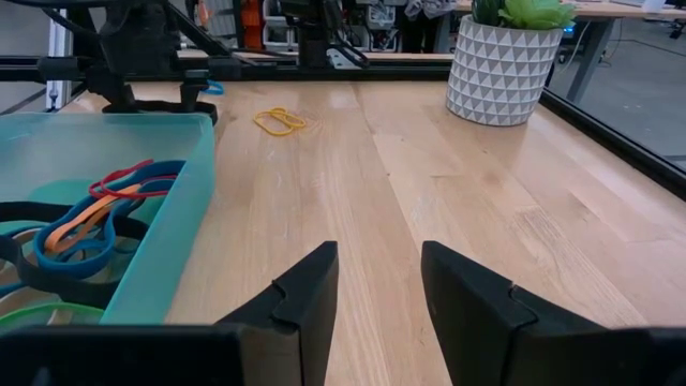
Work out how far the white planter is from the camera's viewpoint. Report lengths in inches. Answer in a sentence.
It's 17.0 inches away.
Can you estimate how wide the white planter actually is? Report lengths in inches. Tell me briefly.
4.8 inches or so.
